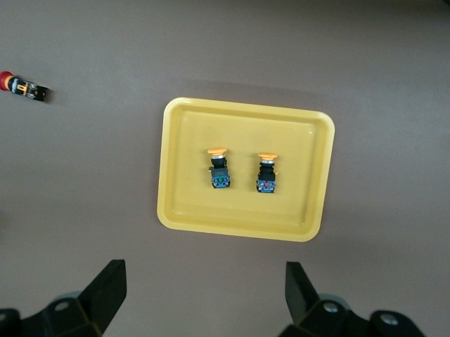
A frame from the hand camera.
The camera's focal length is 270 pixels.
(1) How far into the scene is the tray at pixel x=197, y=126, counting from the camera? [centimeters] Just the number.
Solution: 55.6
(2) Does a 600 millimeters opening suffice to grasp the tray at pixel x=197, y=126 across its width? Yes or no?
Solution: yes
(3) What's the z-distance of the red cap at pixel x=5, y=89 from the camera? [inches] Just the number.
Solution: 20.6
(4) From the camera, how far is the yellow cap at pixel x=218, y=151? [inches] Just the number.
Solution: 21.3
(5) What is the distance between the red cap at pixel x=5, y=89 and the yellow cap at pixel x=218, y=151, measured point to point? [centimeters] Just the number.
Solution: 43.0
